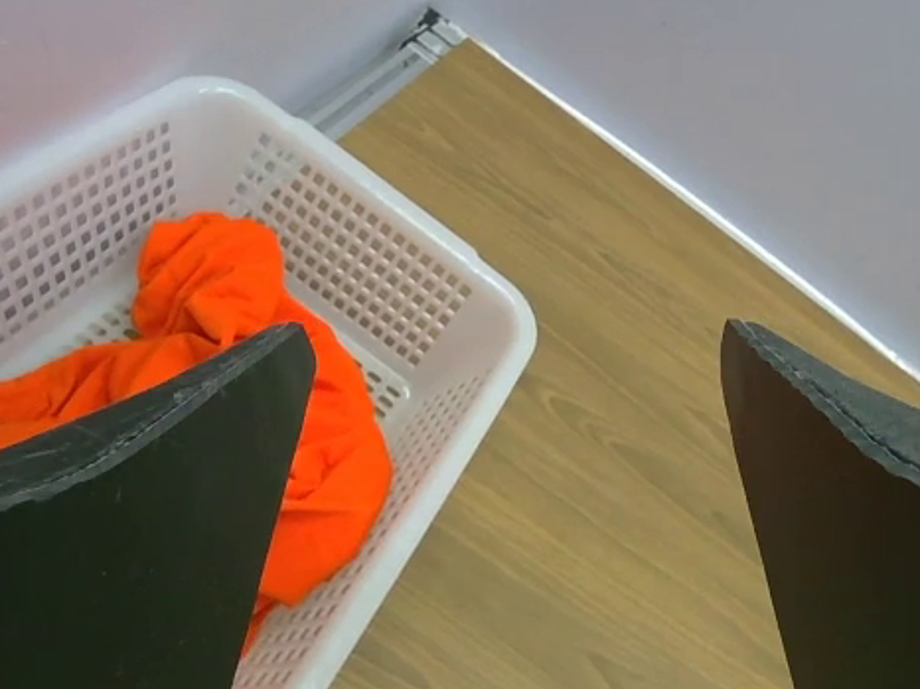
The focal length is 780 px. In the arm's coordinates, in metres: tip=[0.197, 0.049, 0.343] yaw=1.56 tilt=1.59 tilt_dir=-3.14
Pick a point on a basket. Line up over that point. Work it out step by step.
Basket: at (482, 344)
Spot straight below the gripper: (227, 684)
Gap right in the image ~ 0.092 m
Gap up in the image ~ 0.179 m
Image right, in the arm's axes = (cos(yaw), sin(yaw)) = (cos(1.56), sin(1.56)) = (0.011, 1.000)
Image up, in the arm's axes = (-sin(yaw), cos(yaw)) = (-1.000, 0.011)
Move = gap right * image right + gap up * image up = 0.092 * (0.011, 1.000) + 0.179 * (-1.000, 0.011) = (-0.178, 0.094) m
Target = tip + move = (0.197, 0.049) + (-0.178, 0.094) = (0.019, 0.143) m
Distance to move = sqrt((-0.178)**2 + 0.094**2) = 0.201 m
Lined up before moving (within 0.02 m)? 0.201 >= 0.02, so no
